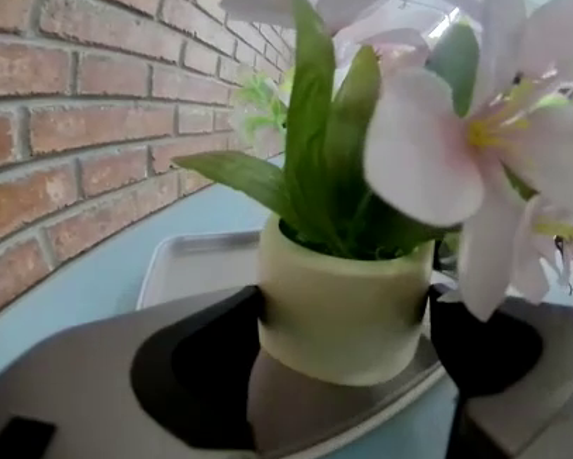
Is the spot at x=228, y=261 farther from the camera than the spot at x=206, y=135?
Nope
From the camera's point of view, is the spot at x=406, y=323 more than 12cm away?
Nope
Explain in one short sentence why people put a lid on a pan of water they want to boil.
The lid keeps heat in, so the water boils sooner.
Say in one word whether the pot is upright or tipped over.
Upright
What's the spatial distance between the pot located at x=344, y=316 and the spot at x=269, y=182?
6.2cm
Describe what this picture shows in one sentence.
A gripper holds a cream-coloured pot of pale pink flowers and green leaves above a light blue surface, beside a brick wall.
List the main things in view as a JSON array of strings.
["pot", "pink flowers", "green leaves", "gripper", "grey tray", "brick wall", "light blue surface"]
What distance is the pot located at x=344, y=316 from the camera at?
8.2cm
